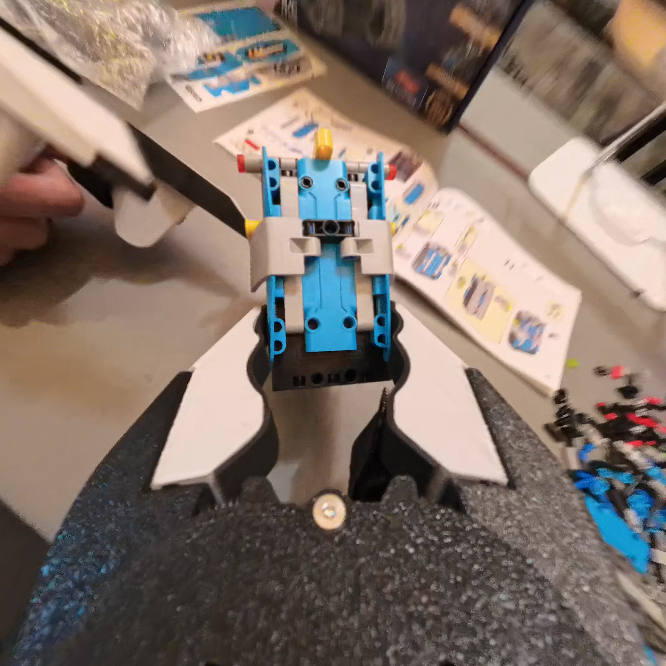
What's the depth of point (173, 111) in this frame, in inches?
Its depth is about 9.8 in.
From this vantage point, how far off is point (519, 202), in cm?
Its depth is about 32.3 cm.
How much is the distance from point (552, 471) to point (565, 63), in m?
Roughly 3.446 m in a straight line.
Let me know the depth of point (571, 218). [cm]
Looks like 33.1 cm.
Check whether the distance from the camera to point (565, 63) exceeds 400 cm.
No
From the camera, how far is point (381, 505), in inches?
It's about 2.1 in away.
